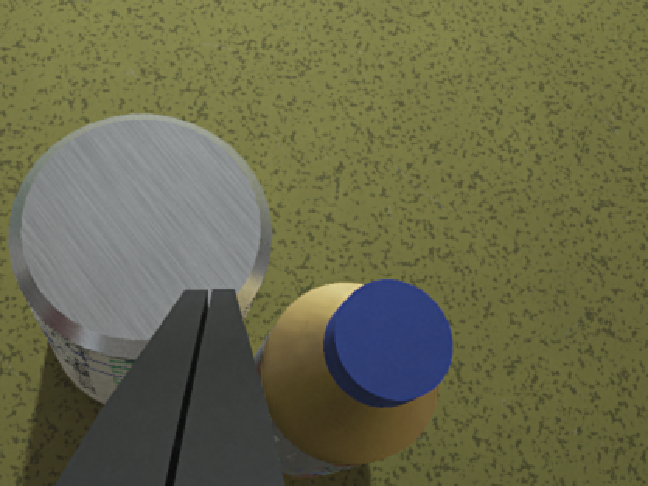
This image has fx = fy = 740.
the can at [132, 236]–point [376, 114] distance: 19.0 centimetres
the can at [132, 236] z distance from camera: 20.0 centimetres
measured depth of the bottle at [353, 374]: 18.2 centimetres
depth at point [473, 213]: 35.4 centimetres
